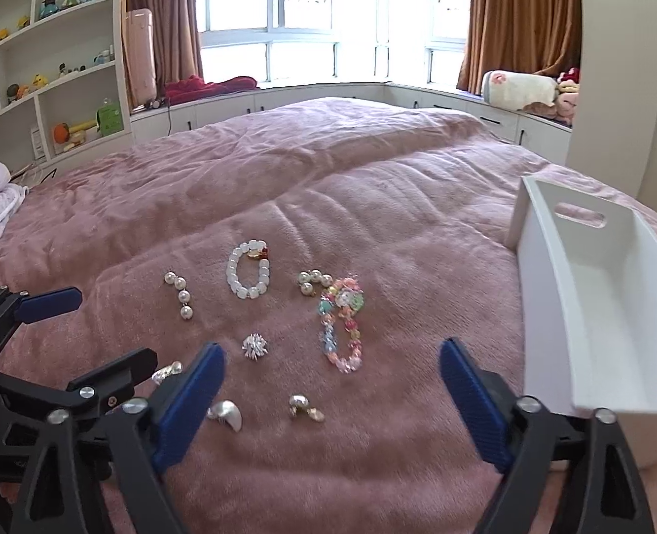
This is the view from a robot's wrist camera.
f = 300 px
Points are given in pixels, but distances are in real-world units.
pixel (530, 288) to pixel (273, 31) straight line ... 2.470 m
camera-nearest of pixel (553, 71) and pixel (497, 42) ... Pixel (553, 71)
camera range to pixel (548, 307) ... 0.177 m
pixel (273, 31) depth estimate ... 1.788 m
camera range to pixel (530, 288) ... 0.242 m
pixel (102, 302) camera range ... 0.249 m
